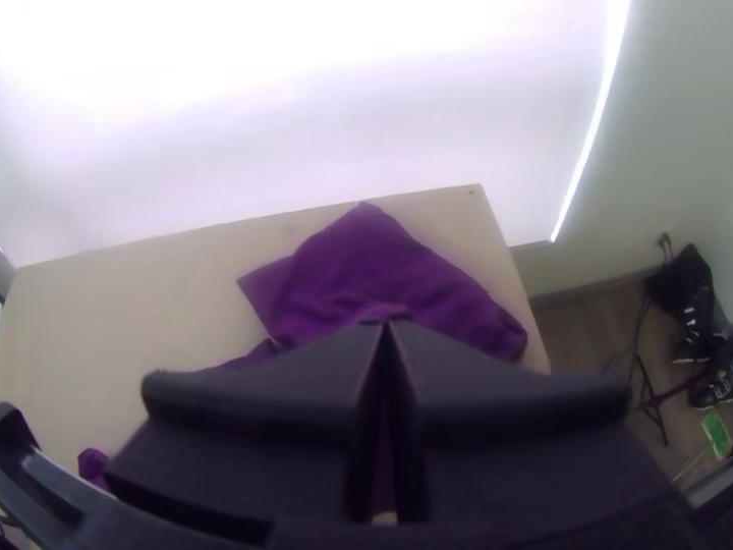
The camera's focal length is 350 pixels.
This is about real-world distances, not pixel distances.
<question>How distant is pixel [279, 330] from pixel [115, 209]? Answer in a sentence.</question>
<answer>The distance of pixel [115, 209] from pixel [279, 330] is about 0.624 meters.</answer>
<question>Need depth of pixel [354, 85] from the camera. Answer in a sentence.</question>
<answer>Along the camera's viewing axis, pixel [354, 85] is 0.503 meters out.</answer>
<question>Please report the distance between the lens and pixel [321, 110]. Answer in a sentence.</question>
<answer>Seen from the camera, pixel [321, 110] lies at a depth of 0.539 meters.</answer>
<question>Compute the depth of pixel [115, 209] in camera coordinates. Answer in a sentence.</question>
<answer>Relative to the camera, pixel [115, 209] sits at a depth of 0.678 meters.</answer>
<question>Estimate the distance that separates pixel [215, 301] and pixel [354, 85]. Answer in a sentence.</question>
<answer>Measured point to point, pixel [215, 301] and pixel [354, 85] are 0.400 meters apart.</answer>
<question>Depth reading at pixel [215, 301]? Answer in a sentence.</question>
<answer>From the lens, pixel [215, 301] is about 0.479 meters away.</answer>
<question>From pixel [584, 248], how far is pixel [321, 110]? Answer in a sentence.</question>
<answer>Measured in 3D, the distance from pixel [584, 248] to pixel [321, 110] is 0.894 meters.</answer>
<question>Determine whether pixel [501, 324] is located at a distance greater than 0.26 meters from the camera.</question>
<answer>Yes</answer>
